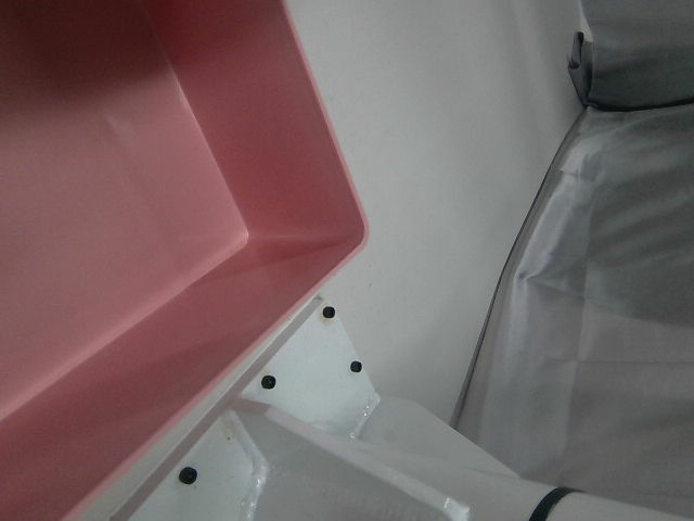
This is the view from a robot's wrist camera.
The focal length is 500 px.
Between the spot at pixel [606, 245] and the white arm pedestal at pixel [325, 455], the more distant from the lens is the spot at pixel [606, 245].
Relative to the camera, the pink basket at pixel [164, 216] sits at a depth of 31.6 centimetres.
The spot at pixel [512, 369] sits 62.8 centimetres from the camera.
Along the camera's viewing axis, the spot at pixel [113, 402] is 23.0 centimetres out.
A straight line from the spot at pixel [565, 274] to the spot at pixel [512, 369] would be 19.6 centimetres long.
